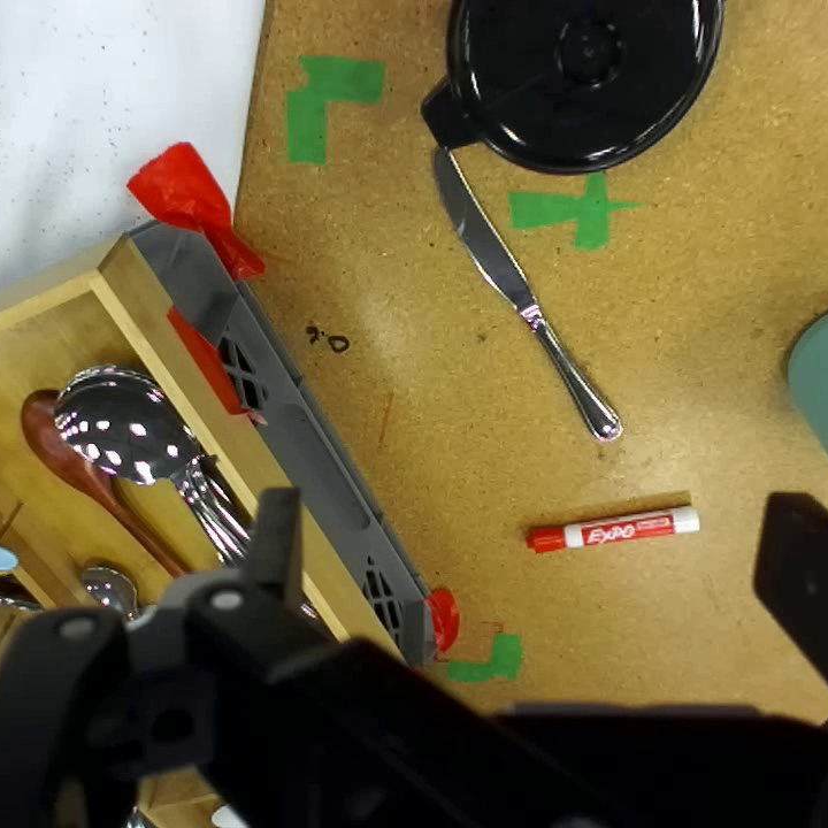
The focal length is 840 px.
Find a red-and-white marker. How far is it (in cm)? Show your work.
Position in the image: (615, 529)
Edge pixels: (527, 542), (698, 517)
Apparent size = sqrt((698 - 527)^2 + (542 - 517)^2) = 173 px
Real size: about 12.6 cm
Distance = focal length * real size / apparent size = 840 * 12.6 / 173 = 61.2 cm
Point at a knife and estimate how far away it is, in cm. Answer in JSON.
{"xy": [531, 316], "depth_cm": 54.6}
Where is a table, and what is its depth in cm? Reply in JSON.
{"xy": [699, 242], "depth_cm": 51.4}
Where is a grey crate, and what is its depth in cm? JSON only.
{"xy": [321, 470], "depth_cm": 59.7}
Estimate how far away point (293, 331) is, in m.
0.575
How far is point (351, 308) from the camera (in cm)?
56.1
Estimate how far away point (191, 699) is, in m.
0.112
